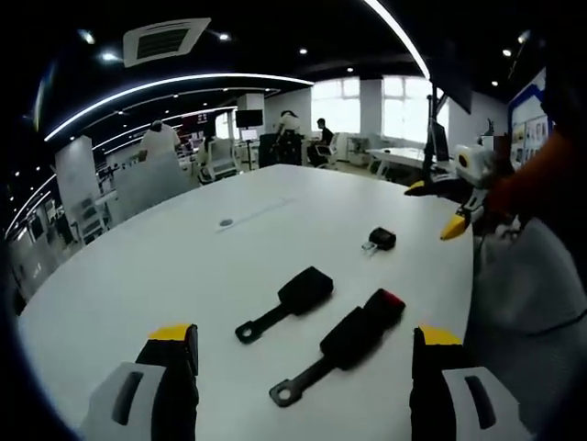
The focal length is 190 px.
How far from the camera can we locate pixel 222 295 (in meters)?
0.29

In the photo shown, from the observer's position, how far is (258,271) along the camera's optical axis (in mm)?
338

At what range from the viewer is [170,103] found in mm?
4178

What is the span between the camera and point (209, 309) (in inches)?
10.38

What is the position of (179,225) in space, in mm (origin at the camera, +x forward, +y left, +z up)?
(510, 373, 23)

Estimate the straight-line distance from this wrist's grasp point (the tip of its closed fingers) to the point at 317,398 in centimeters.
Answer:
12.7

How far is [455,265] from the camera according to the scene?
1.021 feet

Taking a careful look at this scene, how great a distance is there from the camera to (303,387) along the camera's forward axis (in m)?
0.17

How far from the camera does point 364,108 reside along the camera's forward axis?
3915 mm

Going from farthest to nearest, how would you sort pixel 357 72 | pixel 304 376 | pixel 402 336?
pixel 357 72 → pixel 402 336 → pixel 304 376

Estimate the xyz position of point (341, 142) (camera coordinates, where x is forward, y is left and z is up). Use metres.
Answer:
(4.351, -0.988, 2.220)

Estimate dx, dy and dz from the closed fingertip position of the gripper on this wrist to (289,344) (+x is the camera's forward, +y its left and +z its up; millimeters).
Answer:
(101, 19, -83)

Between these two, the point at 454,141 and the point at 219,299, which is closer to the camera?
the point at 219,299

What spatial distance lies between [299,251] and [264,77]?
605.6cm

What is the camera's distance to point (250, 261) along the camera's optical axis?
1.188 feet

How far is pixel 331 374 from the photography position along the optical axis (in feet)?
0.59

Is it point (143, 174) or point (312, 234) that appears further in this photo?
point (143, 174)

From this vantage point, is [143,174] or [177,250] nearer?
[177,250]

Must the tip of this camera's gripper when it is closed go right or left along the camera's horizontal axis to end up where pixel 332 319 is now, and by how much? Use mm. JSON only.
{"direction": "right", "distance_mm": 39}

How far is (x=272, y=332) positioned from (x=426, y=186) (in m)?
0.35

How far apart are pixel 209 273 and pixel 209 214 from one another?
0.29m

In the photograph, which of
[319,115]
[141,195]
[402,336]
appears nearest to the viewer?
[402,336]

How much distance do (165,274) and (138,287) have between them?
2.87 inches

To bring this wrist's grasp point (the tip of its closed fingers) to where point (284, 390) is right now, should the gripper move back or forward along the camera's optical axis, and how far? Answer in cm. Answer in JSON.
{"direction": "forward", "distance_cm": 4.7}

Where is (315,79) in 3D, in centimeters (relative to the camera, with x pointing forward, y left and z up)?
(432.2, -39.1, 443.7)

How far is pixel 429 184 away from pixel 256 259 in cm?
36.2

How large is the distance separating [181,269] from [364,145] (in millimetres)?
4579
